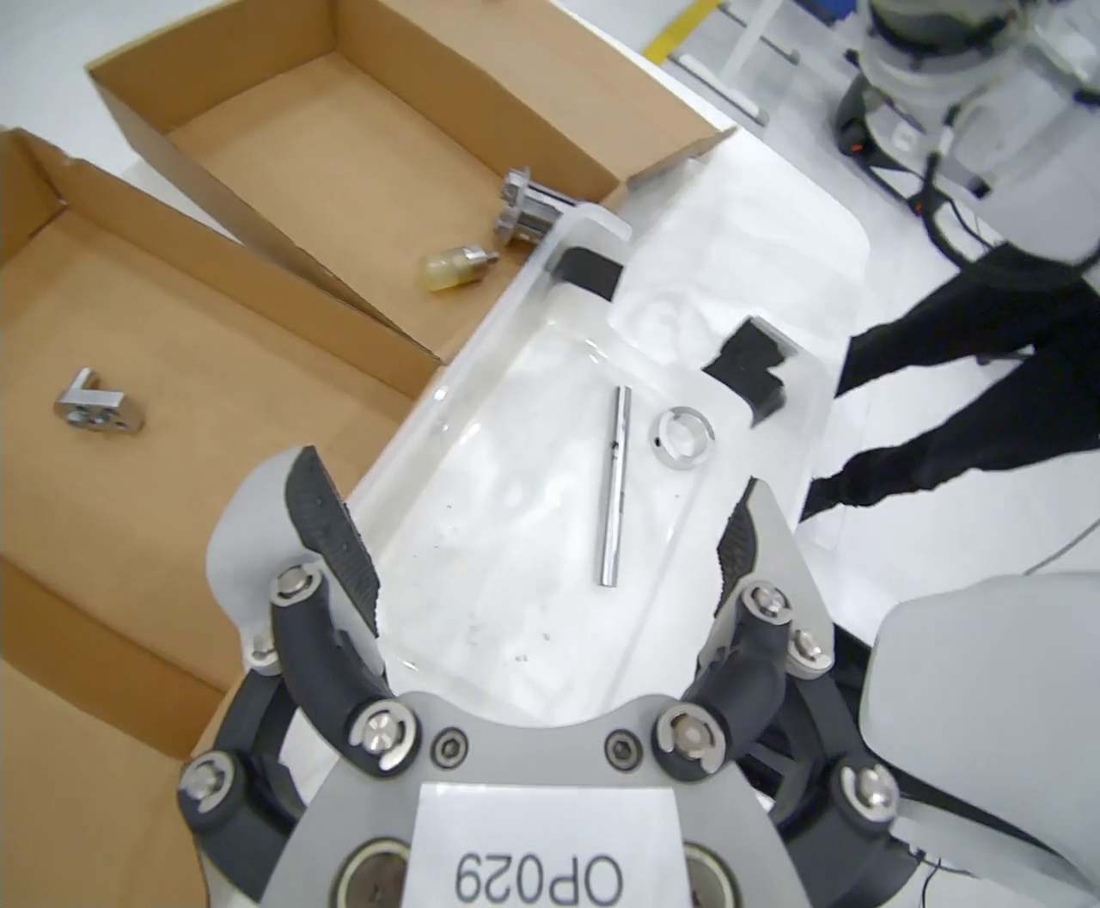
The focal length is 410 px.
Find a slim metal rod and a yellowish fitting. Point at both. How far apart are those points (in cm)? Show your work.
Slim metal rod: pixel (620, 430), depth ~ 31.5 cm
Yellowish fitting: pixel (456, 266), depth ~ 29.5 cm
Difference across the image ~ 17.0 cm
Depth difference = 31.5 - 29.5 = 2.0 cm
Total distance = sqrt(difference across the image**2 + depth difference**2) = sqrt(17.0**2 + 2.0**2) = 17.1 cm
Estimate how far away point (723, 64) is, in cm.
168.5
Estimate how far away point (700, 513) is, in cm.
31.9
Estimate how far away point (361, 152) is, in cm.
32.6
